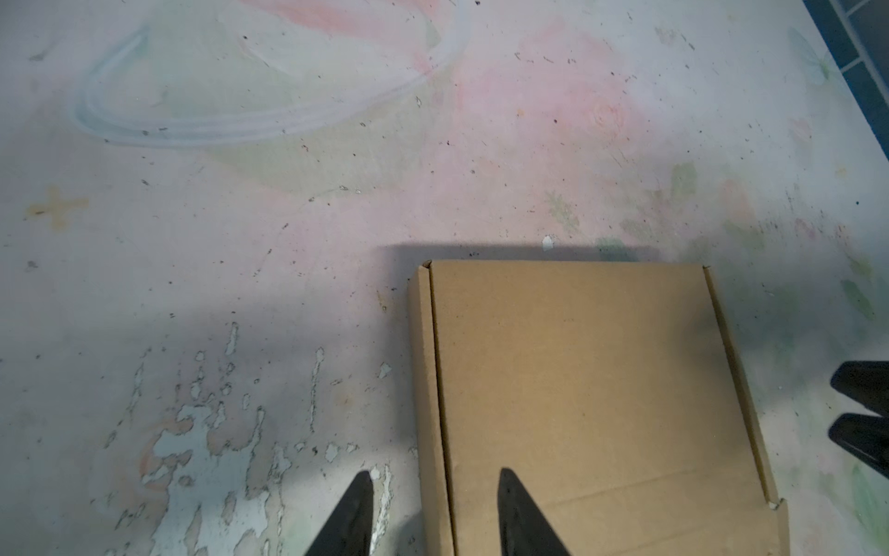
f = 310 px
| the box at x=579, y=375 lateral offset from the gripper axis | 8.1 cm right |
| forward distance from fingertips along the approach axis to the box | 7.1 cm |
